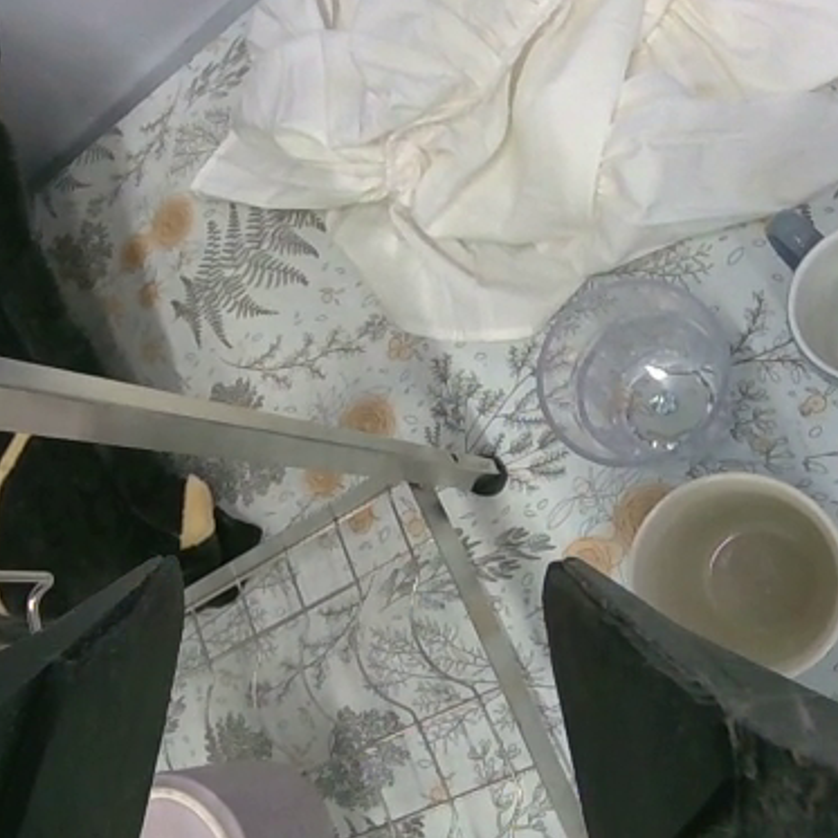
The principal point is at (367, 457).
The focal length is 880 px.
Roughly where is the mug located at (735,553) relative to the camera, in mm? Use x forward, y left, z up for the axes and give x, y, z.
417, -175, -46
